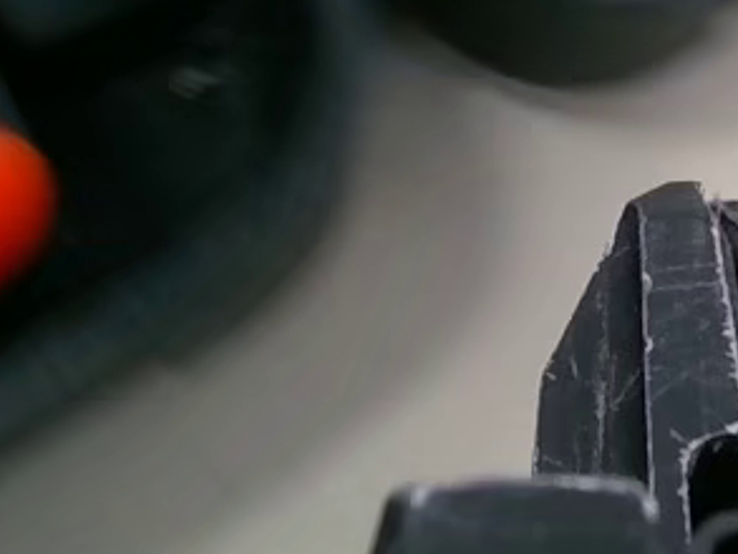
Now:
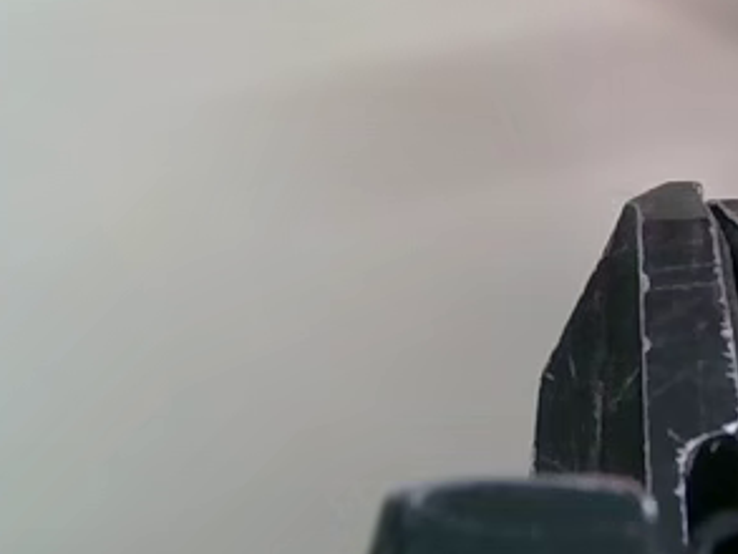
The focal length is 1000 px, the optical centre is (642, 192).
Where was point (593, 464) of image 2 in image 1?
on the gripper
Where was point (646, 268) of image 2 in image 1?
on the gripper
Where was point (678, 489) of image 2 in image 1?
on the gripper
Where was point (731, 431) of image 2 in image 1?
on the gripper
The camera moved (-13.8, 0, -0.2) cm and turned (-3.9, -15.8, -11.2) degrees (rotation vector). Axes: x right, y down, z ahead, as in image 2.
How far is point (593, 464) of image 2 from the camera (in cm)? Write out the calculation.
In image 1: it moves with the camera, so can't triangulate
Depth ~ 6.2 cm
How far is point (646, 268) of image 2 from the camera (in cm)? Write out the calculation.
In image 1: it moves with the camera, so can't triangulate
Depth ~ 7.6 cm
